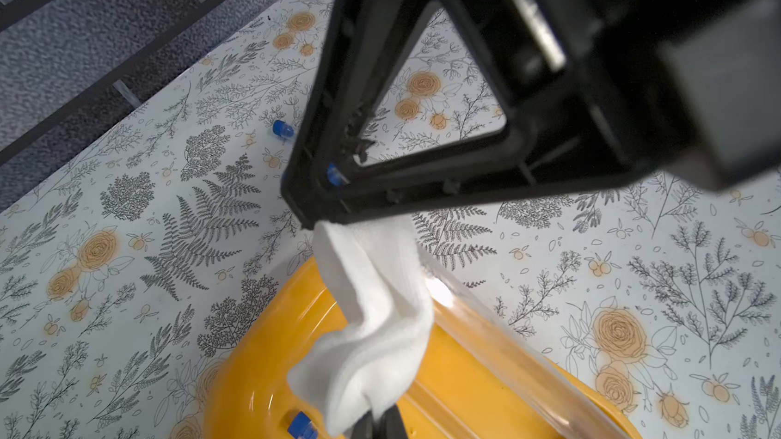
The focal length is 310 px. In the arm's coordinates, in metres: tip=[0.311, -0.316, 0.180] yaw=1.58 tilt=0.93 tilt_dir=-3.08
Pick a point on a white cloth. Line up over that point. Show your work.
White cloth: at (372, 319)
Spot straight below the gripper: (391, 410)
Offset right in the picture ~ 0.001 m
Offset up in the picture ~ 0.025 m
Picture right, in the arm's axes = (cos(yaw), sin(yaw)) = (cos(1.58), sin(1.58)) = (-0.009, 1.000)
Picture up, in the arm's axes = (-sin(yaw), cos(yaw)) = (-1.000, -0.009)
Move = offset right * picture right + offset up * picture up = 0.001 * (-0.009, 1.000) + 0.025 * (-1.000, -0.009) = (-0.025, 0.001) m
New position = tip + move = (0.311, -0.316) + (-0.025, 0.001) = (0.286, -0.315) m
Distance to move = sqrt((-0.025)**2 + 0.001**2) = 0.025 m
Lined up already (within 0.02 m)? 0.025 >= 0.02, so no
